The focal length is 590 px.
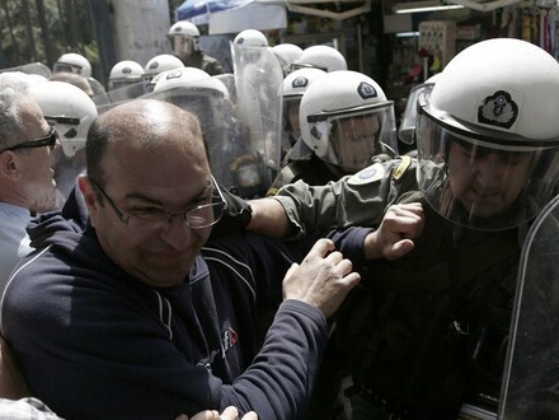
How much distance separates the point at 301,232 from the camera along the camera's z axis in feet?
6.34

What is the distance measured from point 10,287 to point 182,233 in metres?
0.39

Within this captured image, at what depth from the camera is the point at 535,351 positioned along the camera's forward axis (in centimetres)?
119

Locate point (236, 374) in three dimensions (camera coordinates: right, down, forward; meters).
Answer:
(-0.11, 0.44, 1.59)

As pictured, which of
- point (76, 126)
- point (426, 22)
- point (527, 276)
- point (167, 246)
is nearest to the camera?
point (527, 276)

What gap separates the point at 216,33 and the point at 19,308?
929 cm

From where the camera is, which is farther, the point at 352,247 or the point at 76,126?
the point at 76,126

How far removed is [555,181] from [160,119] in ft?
3.63

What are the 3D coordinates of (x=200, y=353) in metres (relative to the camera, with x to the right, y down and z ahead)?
(-0.20, 0.36, 1.48)

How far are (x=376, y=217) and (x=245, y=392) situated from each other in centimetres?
86

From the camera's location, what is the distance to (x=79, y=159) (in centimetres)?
279

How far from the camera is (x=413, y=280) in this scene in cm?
181

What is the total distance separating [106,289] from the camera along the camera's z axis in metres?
1.29

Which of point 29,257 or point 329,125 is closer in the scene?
point 29,257

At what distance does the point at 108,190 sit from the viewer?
134cm

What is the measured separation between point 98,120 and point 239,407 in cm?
74

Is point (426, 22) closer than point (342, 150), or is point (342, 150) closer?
point (342, 150)

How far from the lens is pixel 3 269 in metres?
1.88

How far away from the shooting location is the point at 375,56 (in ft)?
31.6

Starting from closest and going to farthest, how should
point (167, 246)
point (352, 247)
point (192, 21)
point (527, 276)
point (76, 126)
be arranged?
1. point (527, 276)
2. point (167, 246)
3. point (352, 247)
4. point (76, 126)
5. point (192, 21)

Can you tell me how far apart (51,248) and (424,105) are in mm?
1103

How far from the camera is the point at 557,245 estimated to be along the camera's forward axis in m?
1.14

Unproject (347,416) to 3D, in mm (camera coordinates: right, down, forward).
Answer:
(349, 1060, 3034)
